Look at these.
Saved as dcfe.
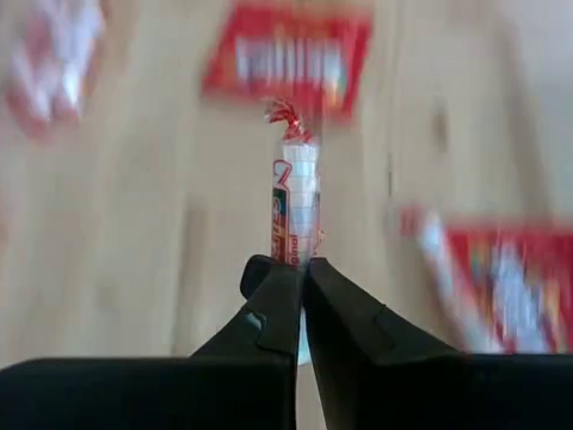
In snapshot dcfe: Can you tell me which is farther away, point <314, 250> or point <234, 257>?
Point <234, 257>
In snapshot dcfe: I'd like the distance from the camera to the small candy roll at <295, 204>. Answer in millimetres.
Roughly 104 millimeters
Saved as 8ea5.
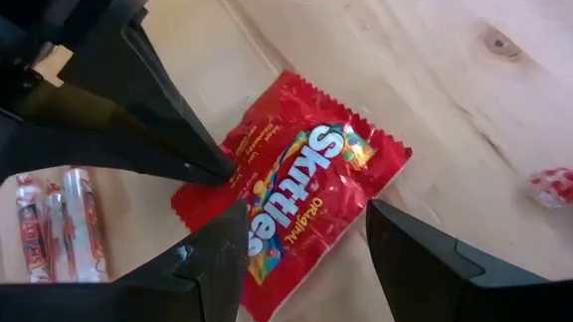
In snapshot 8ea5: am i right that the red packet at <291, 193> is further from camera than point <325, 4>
No
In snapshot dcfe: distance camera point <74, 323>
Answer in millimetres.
Roughly 171 millimeters
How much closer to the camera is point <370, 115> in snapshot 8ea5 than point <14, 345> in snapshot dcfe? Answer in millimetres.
35 millimeters
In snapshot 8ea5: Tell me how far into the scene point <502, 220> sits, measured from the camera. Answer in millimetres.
Roughly 106 millimeters
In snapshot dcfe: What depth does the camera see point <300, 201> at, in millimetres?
Roughly 104 millimeters
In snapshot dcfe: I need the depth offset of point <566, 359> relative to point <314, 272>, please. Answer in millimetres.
Roughly -57 millimeters
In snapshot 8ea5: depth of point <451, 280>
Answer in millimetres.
Roughly 65 millimeters
